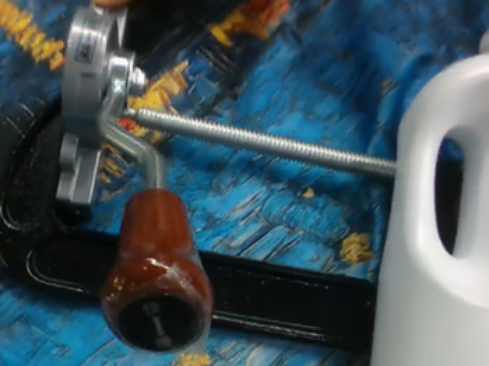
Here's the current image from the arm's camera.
(1) Could a parallel gripper set to 5 cm close around the red knob?
Solution: yes
